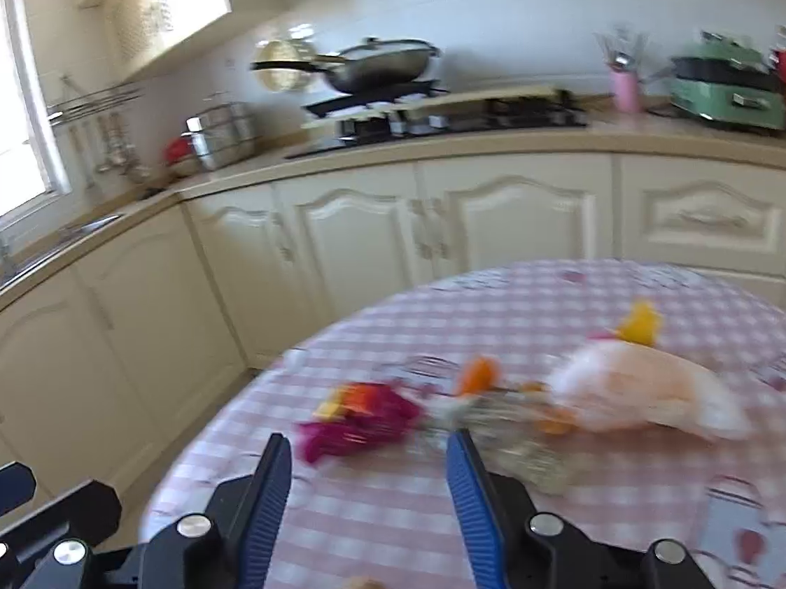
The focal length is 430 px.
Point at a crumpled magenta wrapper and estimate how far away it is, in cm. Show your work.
Pixel: (362, 424)
Edges: (297, 434), (414, 402)
Span in the image = √((414 - 297)² + (434 - 402)²) = 121 px
Actual span ≈ 7.8 cm
Depth = focal length · actual span / span in the image = 430 · 7.8 / 121 = 27.7 cm
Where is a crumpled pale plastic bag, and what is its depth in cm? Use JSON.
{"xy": [642, 392], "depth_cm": 18.8}
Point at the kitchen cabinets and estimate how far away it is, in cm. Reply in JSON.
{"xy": [502, 217], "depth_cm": 81.9}
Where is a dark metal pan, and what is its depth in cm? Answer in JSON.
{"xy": [383, 59], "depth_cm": 94.7}
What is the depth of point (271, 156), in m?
1.277
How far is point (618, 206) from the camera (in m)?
0.683
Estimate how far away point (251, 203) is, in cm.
111.8
